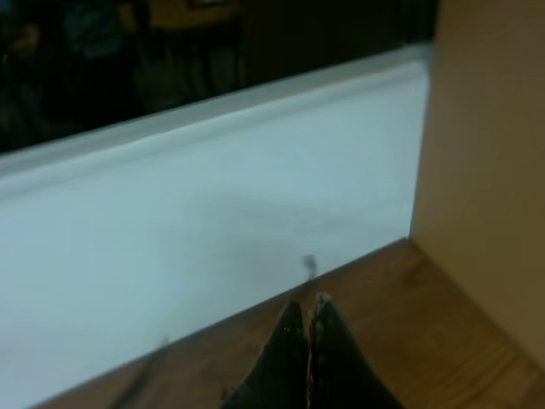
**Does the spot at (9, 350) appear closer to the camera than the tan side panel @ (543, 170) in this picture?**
Nope.

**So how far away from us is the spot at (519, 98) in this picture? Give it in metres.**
Approx. 0.416 metres.

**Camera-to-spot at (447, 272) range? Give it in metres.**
Approx. 0.670 metres.

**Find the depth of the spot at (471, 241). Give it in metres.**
Approx. 0.579 metres.

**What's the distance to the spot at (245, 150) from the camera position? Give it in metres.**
Approx. 0.487 metres.

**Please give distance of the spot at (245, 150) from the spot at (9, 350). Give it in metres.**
Approx. 0.403 metres.

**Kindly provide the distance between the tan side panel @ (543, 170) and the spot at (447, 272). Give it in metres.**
Approx. 0.303 metres.

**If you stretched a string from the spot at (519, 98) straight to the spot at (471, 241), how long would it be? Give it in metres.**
Approx. 0.251 metres.

